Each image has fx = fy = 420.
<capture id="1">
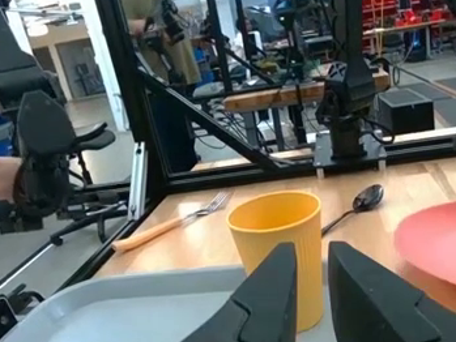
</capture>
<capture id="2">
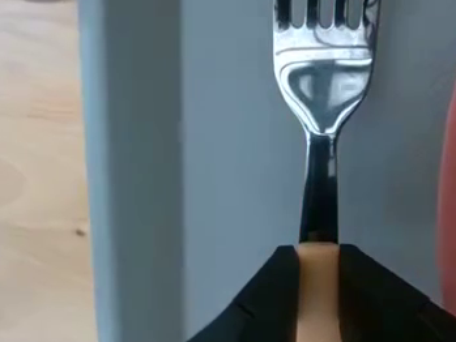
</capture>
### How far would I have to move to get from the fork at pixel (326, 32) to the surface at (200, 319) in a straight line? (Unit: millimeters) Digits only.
108

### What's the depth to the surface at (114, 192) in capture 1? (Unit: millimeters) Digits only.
888

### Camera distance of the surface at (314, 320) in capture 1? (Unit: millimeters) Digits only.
371

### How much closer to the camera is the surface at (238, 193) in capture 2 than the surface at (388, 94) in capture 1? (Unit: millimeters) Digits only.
2964

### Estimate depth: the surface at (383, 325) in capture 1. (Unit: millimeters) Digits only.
63

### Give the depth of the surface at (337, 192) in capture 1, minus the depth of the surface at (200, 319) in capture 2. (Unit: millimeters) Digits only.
518

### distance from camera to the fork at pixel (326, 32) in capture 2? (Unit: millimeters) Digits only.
95

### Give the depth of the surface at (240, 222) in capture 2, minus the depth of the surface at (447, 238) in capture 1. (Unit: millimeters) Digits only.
-303

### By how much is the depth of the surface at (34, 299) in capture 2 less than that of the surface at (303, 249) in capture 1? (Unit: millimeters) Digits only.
132

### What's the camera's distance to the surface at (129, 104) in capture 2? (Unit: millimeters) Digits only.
136

